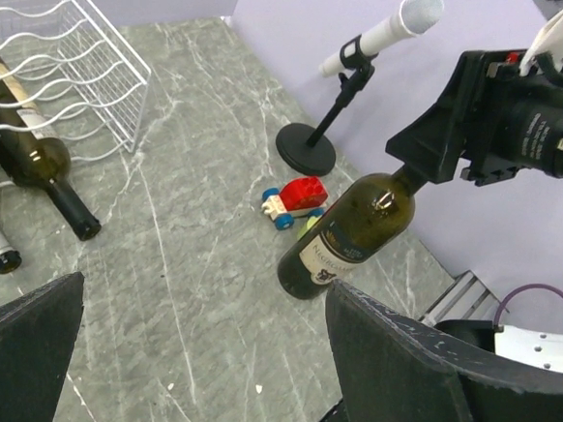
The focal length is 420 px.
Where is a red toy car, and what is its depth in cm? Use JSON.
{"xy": [293, 201], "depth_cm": 61.3}
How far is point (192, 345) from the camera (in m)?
0.495
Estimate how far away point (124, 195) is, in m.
0.569
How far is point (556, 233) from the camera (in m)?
0.614
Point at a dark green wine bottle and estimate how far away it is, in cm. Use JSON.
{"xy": [348, 232], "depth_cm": 45.8}
